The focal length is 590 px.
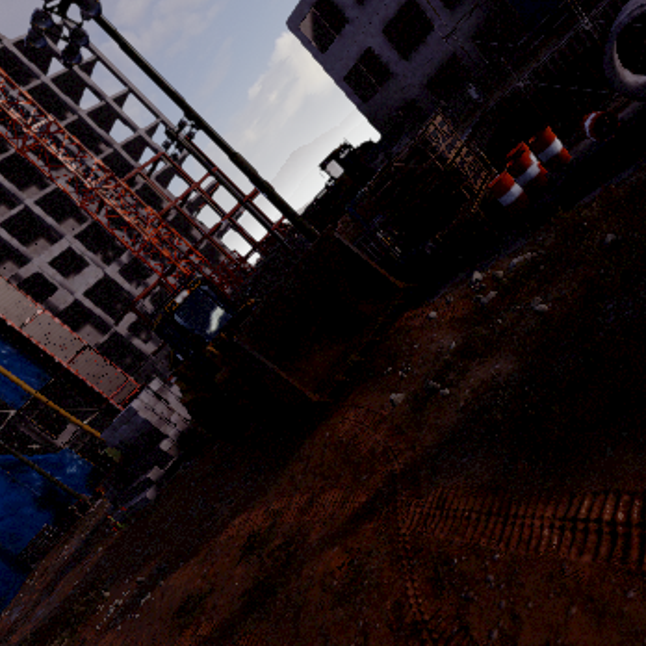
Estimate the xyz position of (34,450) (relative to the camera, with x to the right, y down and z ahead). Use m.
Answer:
(-23.34, 10.90, 50.98)

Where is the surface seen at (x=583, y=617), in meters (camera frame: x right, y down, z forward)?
(2.03, 2.29, 4.12)

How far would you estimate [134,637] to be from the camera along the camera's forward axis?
12533 mm

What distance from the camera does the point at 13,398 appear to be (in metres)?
46.4

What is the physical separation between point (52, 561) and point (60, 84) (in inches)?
1971

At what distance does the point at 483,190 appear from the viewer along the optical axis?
47.2 feet

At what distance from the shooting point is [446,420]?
8.60 m

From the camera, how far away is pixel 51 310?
53.4 metres

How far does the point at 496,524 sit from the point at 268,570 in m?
4.81

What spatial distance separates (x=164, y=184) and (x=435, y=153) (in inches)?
2515

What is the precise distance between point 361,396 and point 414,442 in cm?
380

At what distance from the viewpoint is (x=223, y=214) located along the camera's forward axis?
64486 millimetres

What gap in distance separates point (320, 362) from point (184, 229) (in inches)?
2349

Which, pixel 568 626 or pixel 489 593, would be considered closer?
pixel 568 626

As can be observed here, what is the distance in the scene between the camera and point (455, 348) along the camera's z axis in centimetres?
986

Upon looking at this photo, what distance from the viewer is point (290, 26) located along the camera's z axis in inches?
1685

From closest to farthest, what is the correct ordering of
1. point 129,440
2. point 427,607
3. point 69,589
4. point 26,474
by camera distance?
point 427,607
point 69,589
point 129,440
point 26,474

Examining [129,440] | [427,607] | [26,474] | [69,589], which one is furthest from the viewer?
[26,474]

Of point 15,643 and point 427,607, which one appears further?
point 15,643

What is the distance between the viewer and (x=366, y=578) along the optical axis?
22.9 feet

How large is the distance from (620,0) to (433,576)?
3217cm

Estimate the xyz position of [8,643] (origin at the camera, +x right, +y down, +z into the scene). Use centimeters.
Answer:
(-1347, 1395, 2558)

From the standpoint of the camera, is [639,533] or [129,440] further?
[129,440]
